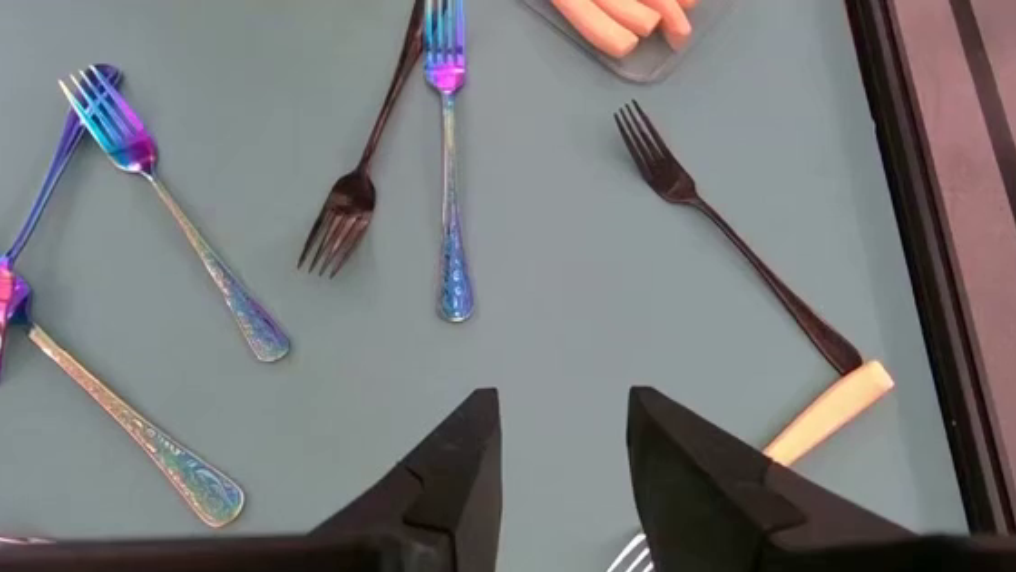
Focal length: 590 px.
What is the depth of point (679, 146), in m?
0.364
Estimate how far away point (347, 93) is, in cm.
33.8
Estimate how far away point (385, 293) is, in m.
0.311
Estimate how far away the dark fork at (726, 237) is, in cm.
34.9
